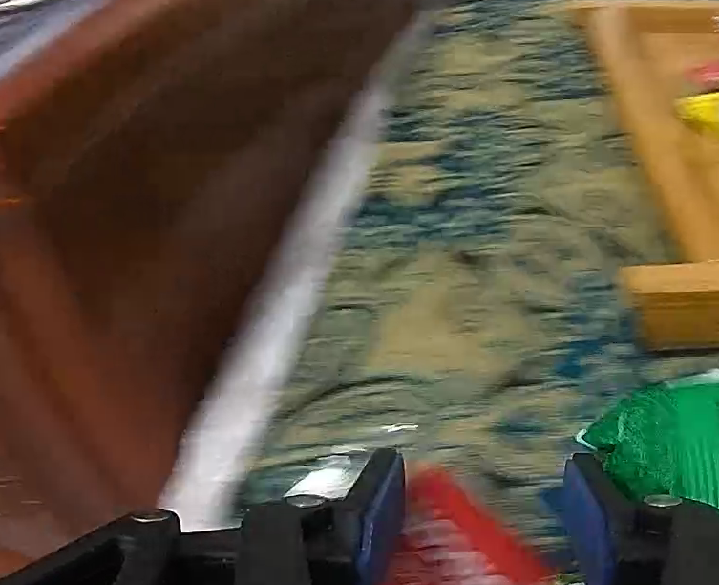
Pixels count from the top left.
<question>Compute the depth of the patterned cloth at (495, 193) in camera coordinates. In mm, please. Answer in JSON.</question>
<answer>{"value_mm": 280}</answer>
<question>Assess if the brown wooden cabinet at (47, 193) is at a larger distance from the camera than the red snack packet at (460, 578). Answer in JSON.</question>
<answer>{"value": true}</answer>
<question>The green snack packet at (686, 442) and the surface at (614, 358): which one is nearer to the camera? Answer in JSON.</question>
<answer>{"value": "green snack packet at (686, 442)"}</answer>
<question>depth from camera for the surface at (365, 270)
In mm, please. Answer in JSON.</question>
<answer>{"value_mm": 264}</answer>
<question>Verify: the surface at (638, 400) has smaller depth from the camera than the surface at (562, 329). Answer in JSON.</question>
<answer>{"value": true}</answer>
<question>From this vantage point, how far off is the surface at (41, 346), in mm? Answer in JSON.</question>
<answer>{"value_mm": 225}</answer>
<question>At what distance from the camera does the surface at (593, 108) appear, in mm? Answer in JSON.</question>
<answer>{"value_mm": 315}</answer>
